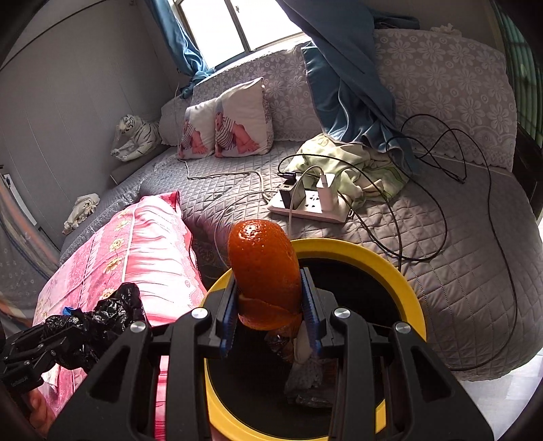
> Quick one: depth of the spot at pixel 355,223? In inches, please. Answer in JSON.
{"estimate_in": 16.3}
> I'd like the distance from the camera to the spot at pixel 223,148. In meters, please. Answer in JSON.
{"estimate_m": 1.019}
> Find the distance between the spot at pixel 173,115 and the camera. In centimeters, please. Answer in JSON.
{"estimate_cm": 167.1}
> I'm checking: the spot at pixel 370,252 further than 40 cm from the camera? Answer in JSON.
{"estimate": false}
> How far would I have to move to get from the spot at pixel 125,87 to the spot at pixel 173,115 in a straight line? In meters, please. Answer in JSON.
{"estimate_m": 0.938}
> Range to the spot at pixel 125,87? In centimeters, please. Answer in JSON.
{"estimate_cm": 160.8}
